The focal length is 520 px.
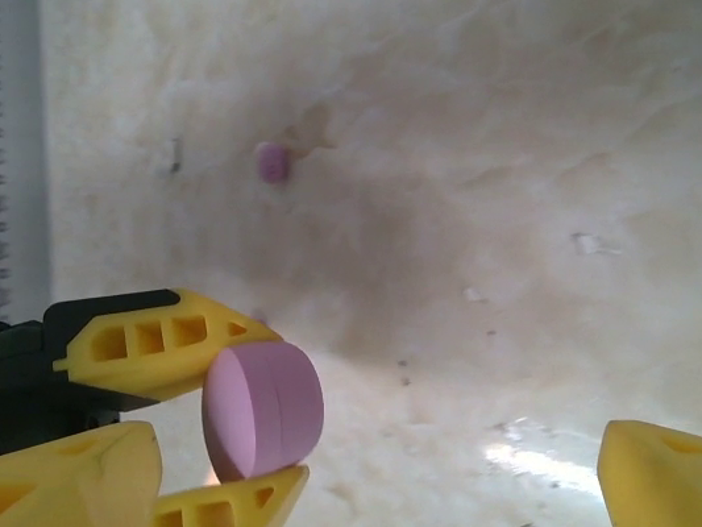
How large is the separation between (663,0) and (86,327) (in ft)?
0.667

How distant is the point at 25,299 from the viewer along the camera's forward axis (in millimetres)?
696

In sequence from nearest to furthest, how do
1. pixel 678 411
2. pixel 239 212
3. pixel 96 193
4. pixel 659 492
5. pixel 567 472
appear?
pixel 659 492 → pixel 678 411 → pixel 567 472 → pixel 239 212 → pixel 96 193

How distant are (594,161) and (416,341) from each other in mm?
106

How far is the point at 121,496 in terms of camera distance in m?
0.084

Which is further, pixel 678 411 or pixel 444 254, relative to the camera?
pixel 444 254

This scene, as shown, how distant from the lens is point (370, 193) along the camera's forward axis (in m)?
0.247

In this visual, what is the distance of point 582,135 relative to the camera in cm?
17.1

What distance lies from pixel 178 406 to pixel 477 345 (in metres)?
0.288

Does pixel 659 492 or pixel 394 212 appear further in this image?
pixel 394 212

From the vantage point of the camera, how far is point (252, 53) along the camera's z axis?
0.313 m

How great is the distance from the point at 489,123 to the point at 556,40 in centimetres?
3.7

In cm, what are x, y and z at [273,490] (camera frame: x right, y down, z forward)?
(-2.3, 6.7, 15.5)

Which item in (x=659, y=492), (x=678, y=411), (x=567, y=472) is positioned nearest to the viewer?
(x=659, y=492)

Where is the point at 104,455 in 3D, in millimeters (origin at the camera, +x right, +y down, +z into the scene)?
(-37, 29, 80)

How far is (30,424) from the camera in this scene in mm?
162

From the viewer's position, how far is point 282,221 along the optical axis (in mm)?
299

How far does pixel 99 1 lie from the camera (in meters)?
0.495

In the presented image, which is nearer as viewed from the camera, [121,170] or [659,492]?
[659,492]

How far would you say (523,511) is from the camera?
0.643 ft

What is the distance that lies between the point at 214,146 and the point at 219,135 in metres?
0.011

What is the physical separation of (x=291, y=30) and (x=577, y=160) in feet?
0.596

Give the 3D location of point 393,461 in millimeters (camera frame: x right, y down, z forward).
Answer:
(20, 93, 246)
